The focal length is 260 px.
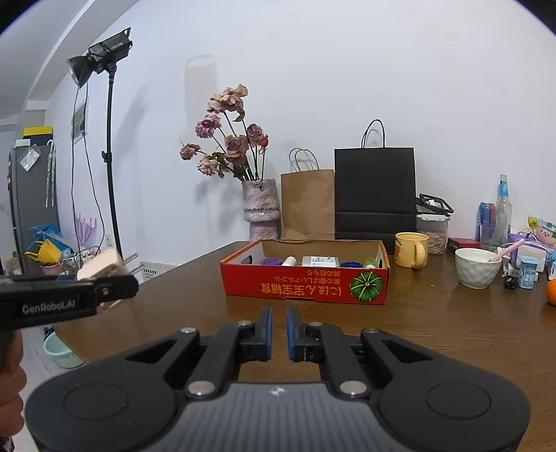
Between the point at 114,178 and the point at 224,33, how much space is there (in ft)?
3.577

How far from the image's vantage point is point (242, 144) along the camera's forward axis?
758 mm

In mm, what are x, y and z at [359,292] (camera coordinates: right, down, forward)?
(141, 73, 438)

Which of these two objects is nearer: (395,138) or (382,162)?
(382,162)

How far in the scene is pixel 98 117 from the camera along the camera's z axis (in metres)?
1.333

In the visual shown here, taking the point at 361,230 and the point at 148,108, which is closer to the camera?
the point at 361,230

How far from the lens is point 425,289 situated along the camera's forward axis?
1.549ft

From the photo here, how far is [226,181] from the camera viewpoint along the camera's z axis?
1.040 meters

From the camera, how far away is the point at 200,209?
3.718 feet

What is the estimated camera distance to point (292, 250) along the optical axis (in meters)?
0.691

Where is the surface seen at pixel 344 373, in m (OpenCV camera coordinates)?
(0.017, 0.032, 0.061)

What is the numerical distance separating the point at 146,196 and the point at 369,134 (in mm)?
1148

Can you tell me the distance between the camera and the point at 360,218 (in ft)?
2.464

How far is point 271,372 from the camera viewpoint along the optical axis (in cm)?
29.0

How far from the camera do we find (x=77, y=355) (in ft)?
0.998

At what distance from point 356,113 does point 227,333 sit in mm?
885

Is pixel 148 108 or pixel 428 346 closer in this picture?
pixel 428 346

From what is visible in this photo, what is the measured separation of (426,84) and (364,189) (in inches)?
18.03

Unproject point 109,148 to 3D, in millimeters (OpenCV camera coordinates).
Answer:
(-705, -425, 843)

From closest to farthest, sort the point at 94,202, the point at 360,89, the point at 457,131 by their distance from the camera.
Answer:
the point at 457,131, the point at 360,89, the point at 94,202

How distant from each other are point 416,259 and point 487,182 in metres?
0.450

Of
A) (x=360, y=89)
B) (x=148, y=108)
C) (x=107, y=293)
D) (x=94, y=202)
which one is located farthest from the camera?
(x=94, y=202)

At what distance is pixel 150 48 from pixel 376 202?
59.51 inches
